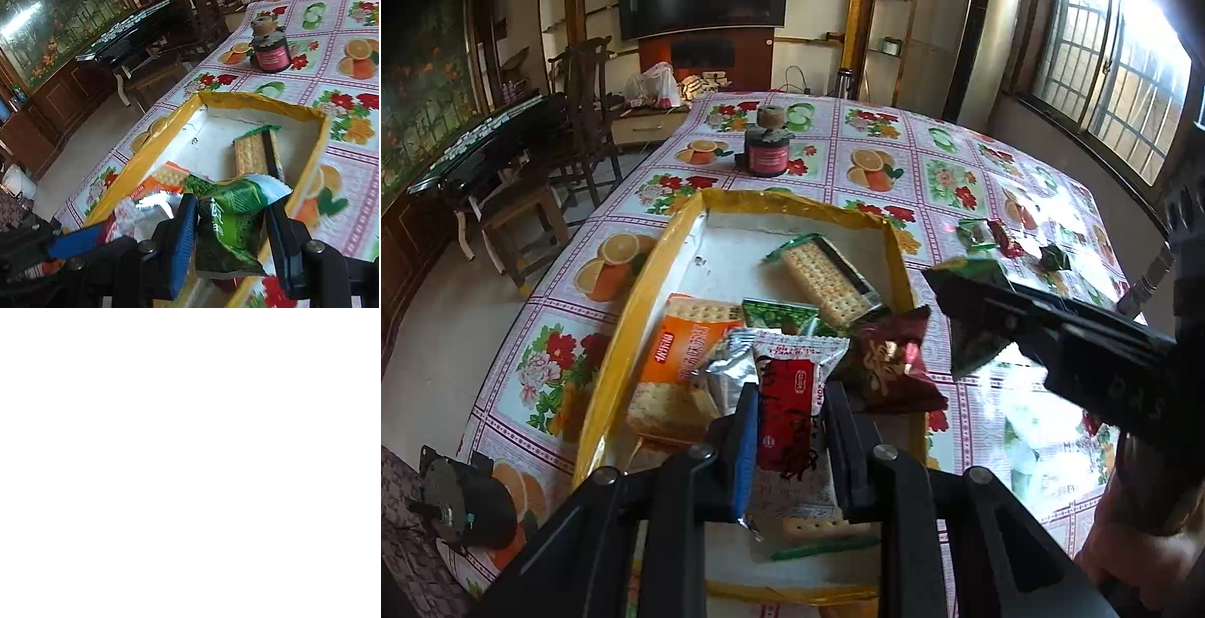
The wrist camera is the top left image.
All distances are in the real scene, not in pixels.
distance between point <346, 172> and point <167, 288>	206mm
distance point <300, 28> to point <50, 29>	2899mm
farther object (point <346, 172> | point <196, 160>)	point <196, 160>
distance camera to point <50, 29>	2256mm
